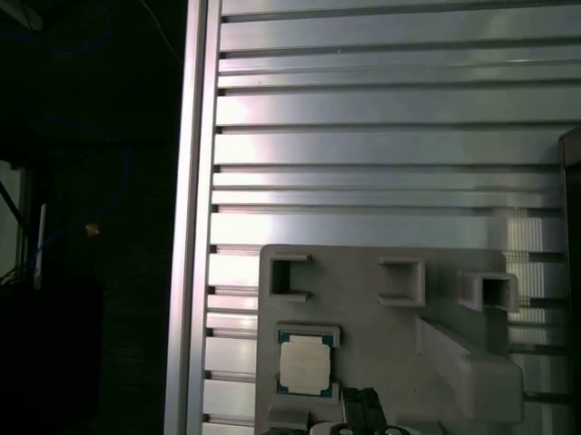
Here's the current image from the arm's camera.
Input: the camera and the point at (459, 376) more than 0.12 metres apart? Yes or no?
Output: yes
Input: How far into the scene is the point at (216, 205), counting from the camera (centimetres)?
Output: 35.3 centimetres
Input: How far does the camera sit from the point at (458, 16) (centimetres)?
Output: 33.6 centimetres
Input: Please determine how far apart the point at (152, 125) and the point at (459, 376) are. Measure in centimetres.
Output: 127.4 centimetres
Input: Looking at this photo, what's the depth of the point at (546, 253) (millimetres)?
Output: 313 millimetres
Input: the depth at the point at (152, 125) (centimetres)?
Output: 124.4 centimetres
